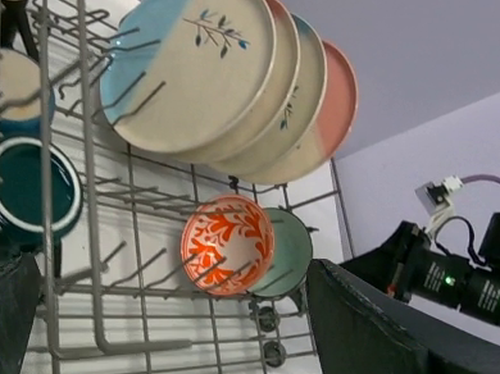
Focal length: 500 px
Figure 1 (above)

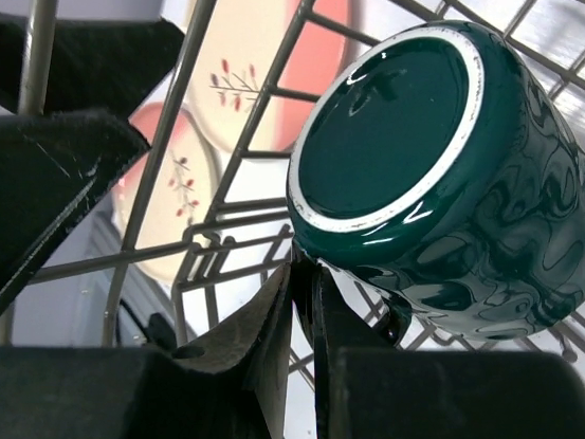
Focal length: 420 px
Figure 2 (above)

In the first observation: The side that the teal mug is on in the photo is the left.
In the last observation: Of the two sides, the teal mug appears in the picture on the right.
